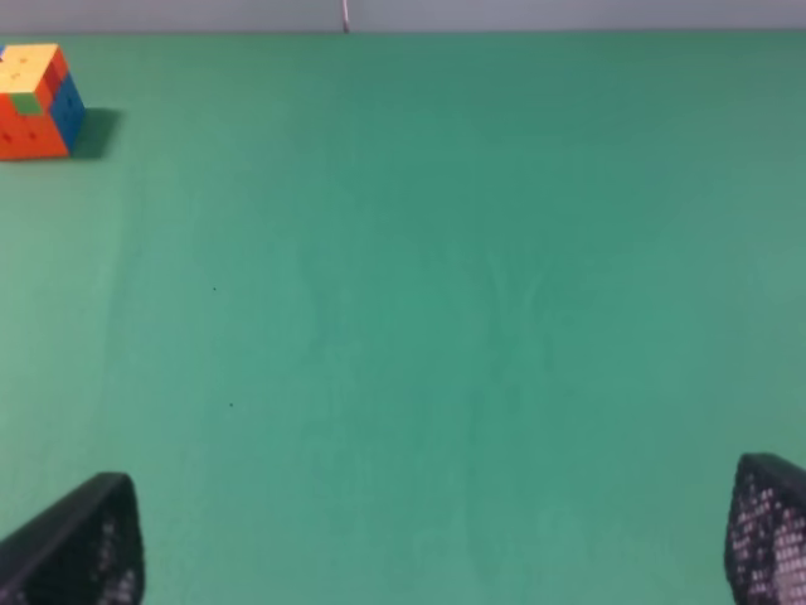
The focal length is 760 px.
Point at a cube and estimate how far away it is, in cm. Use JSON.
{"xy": [40, 101], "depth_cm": 52.0}
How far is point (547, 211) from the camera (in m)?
0.526
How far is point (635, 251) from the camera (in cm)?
50.0
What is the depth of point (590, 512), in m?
0.382
